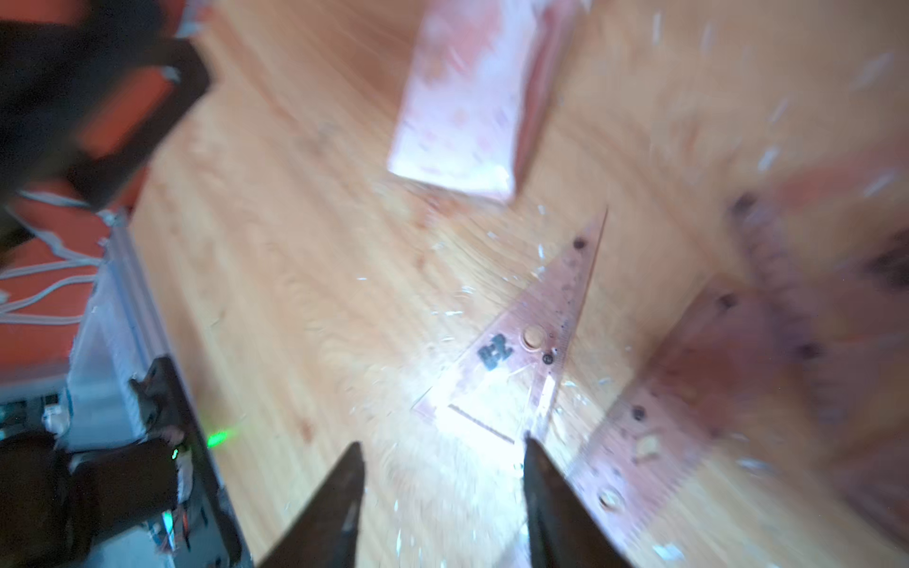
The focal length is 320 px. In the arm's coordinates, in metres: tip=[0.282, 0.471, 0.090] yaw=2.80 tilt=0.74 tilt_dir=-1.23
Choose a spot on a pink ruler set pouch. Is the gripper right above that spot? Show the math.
Pink ruler set pouch: pixel (490, 46)
Spot straight below the gripper: (513, 403)
Offset right in the picture ≈ -0.004 m
Offset up in the picture ≈ 0.158 m
Picture right, in the arm's axes = (cos(yaw), sin(yaw)) = (cos(2.80), sin(2.80)) = (-0.942, 0.335)
Picture up, in the arm's axes = (-sin(yaw), cos(yaw)) = (-0.335, -0.942)
Move = offset right * picture right + offset up * picture up = -0.004 * (-0.942, 0.335) + 0.158 * (-0.335, -0.942) = (-0.049, -0.150) m
New position = tip + move = (0.282, 0.471) + (-0.049, -0.150) = (0.233, 0.321) m
Distance to move = sqrt((-0.049)^2 + (-0.150)^2) = 0.158 m
Lined up (within 0.02 m)? 0.158 >= 0.02, so no
